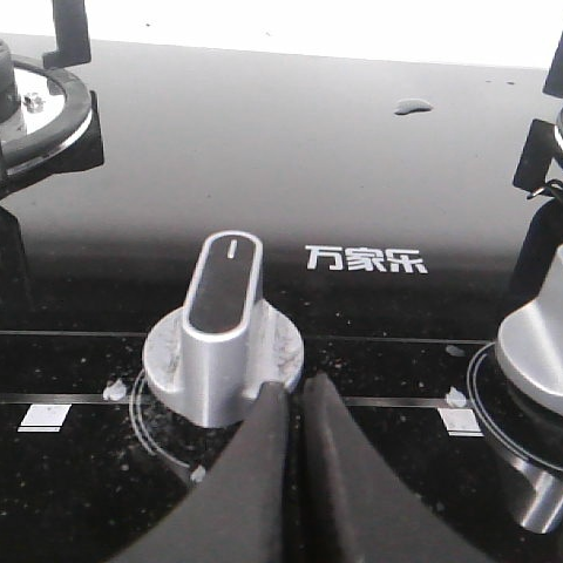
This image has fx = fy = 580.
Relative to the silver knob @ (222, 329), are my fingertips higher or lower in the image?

Lower

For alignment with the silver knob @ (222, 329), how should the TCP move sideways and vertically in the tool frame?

Left 1.7 centimetres, then up 0.8 centimetres

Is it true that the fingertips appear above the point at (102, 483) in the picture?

Yes

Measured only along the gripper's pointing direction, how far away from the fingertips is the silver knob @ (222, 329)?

2.6 centimetres

